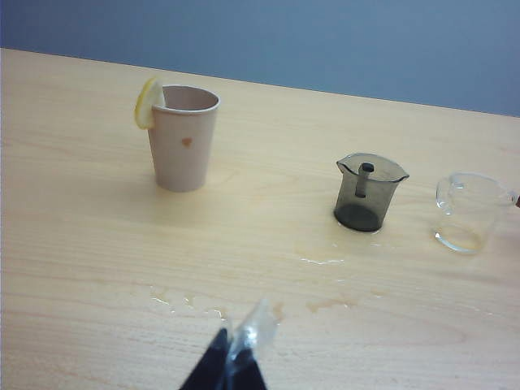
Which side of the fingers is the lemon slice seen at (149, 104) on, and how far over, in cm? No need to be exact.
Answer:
Left 10 centimetres.
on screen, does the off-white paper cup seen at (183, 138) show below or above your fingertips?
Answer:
Above.
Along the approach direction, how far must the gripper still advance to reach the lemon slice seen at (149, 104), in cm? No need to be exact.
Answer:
25 centimetres.
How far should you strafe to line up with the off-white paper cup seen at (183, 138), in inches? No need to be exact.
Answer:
Left 3 inches.
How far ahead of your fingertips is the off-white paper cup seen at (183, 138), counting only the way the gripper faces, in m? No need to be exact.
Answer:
0.26 metres.
